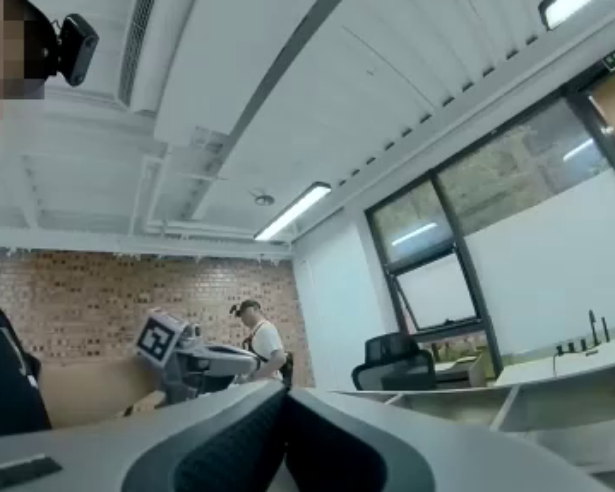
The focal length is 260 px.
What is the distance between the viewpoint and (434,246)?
2510 mm

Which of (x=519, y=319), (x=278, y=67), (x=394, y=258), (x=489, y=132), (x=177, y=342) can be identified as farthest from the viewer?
(x=394, y=258)

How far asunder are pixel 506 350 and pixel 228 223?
3.418 meters

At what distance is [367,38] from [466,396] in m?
1.913

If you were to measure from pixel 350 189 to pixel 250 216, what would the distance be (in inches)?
51.24

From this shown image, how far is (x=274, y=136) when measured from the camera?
2.107m

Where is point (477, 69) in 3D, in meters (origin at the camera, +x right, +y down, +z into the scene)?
(1.403, -1.457, 1.718)

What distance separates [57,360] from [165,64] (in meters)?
2.881

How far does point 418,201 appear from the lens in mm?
2704

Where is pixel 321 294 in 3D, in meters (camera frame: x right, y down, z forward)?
(0.184, 0.634, 3.385)

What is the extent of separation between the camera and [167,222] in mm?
2567

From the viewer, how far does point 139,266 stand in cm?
271.8

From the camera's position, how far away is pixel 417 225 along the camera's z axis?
2710 millimetres

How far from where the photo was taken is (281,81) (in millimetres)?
1452

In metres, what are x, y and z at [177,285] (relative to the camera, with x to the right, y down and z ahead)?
(-1.580, 0.472, 2.904)

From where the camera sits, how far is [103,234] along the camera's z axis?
2.535 meters

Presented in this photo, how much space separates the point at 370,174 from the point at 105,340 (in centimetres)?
337.6

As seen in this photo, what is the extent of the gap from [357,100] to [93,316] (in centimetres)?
330.9

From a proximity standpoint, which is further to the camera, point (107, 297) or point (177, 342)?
point (107, 297)

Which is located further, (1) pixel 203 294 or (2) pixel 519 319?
(1) pixel 203 294

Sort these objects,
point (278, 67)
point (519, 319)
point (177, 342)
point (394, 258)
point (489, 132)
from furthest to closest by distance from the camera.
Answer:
point (394, 258), point (489, 132), point (519, 319), point (278, 67), point (177, 342)

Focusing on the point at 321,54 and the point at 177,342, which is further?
the point at 321,54

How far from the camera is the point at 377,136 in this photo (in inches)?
92.92
